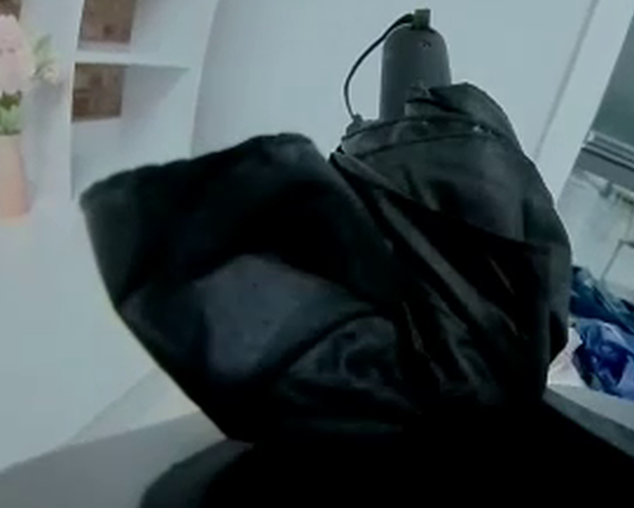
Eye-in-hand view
Question: The spot at pixel (492, 289) is how far from the camera? Answer in a sentence.
Answer: Seen from the camera, the spot at pixel (492, 289) lies at a depth of 76 millimeters.

Question: Is the camera more than 1300 millimeters away from the spot at pixel (354, 47)?
Answer: No.

Question: What's the depth to the spot at pixel (602, 55)? Answer in a sentence.
Answer: The camera depth at the spot at pixel (602, 55) is 551 millimeters.

Question: Check which of the spot at pixel (218, 36) and the spot at pixel (499, 52) is farther from the camera. Answer in a sentence.
Answer: Measured from the camera, the farther of the spot at pixel (218, 36) and the spot at pixel (499, 52) is the spot at pixel (218, 36).

Question: Can you tell how far the spot at pixel (148, 115) is from the camera? Answer in a sentence.
Answer: Looking through the camera, the spot at pixel (148, 115) is about 797 millimeters away.

Question: Tell me the distance from the viewpoint to the spot at pixel (625, 52). Answer in a sentence.
Answer: The camera sees the spot at pixel (625, 52) at a depth of 787 millimeters.

